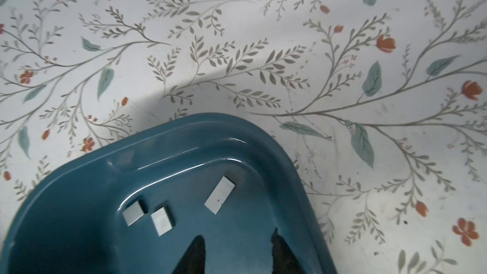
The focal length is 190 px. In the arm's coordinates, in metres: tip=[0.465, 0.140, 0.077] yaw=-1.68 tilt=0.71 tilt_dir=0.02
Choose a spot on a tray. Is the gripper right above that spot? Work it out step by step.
Tray: at (67, 179)
Going straight down, the gripper lands at: (244, 225)
Offset right in the image ~ -0.096 m
Offset up in the image ~ 0.032 m
Image right, in the arm's axes = (cos(yaw), sin(yaw)) = (cos(-1.68), sin(-1.68)) = (-0.109, -0.994)
Image up, in the arm's axes = (-sin(yaw), cos(yaw)) = (0.994, -0.109)
Move = offset right * image right + offset up * image up = -0.096 * (-0.109, -0.994) + 0.032 * (0.994, -0.109) = (0.042, 0.092) m
Goal = tip + move = (0.465, 0.140) + (0.042, 0.092) = (0.507, 0.232) m
Length of the move = sqrt(0.042**2 + 0.092**2) = 0.101 m
Lined up (within 0.02 m)? 0.101 >= 0.02, so no
